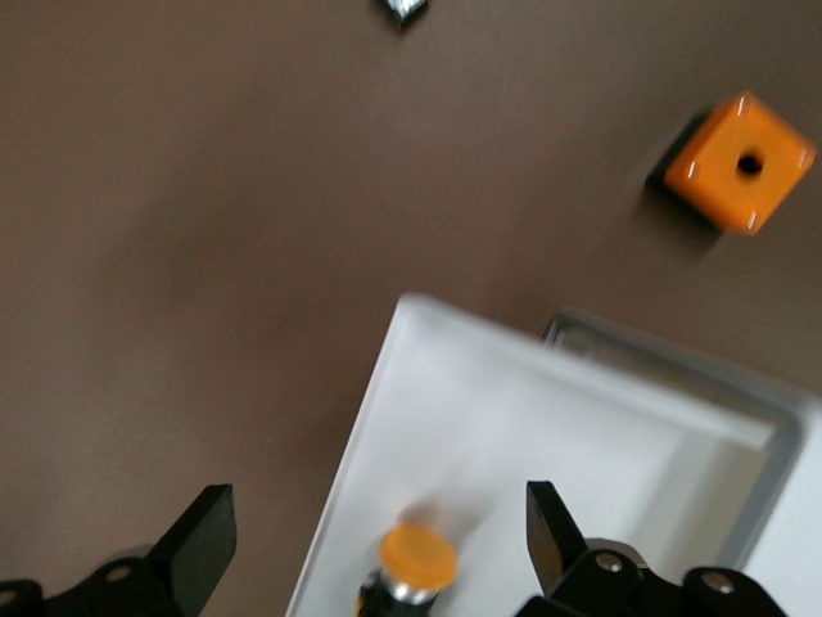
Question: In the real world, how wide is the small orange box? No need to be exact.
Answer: 85 millimeters

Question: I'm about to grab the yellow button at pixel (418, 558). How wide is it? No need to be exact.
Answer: 37 millimeters

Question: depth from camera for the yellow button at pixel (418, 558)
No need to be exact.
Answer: 236 millimeters

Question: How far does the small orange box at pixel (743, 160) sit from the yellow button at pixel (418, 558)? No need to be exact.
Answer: 386 millimeters

